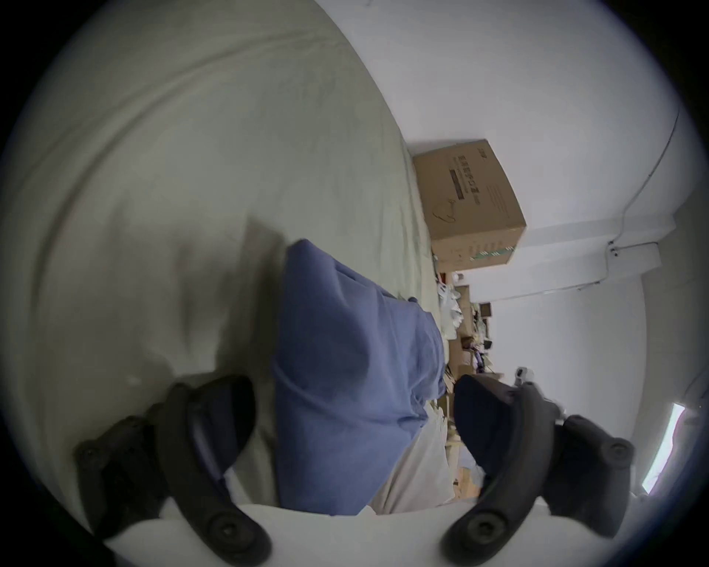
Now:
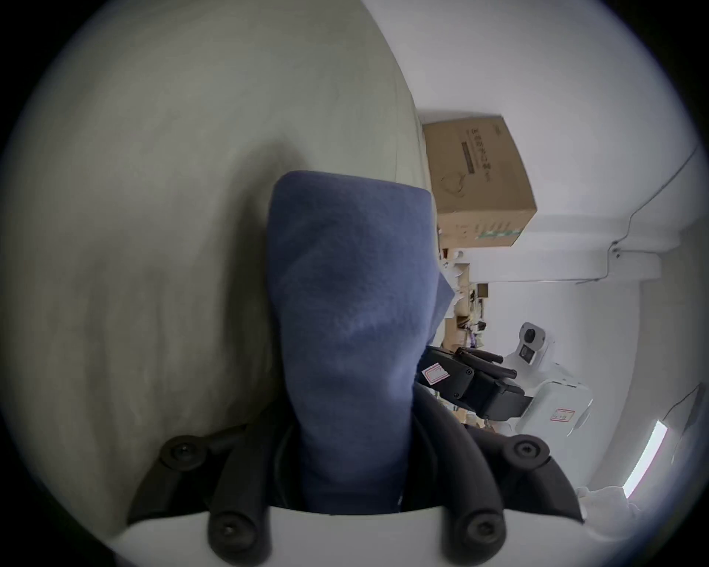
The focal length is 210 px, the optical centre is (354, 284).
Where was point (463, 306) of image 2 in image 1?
[466, 327]
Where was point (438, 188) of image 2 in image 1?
[430, 216]
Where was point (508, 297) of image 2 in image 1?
[512, 313]
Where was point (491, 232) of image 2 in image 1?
[485, 252]
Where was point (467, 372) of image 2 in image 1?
moved
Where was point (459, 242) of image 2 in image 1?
[455, 266]
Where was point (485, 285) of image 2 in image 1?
[488, 304]
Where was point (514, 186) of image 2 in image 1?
[502, 207]
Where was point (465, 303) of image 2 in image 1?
[469, 324]
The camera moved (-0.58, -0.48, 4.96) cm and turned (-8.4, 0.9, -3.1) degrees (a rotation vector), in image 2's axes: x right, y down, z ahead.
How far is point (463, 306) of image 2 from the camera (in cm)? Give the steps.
In image 1: (466, 327)
Lens distortion: too large to triangulate
Depth by eye ≈ 181.8 cm
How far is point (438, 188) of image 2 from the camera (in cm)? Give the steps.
In image 1: (430, 216)
Lens distortion: too large to triangulate
Depth by eye ≈ 86.3 cm
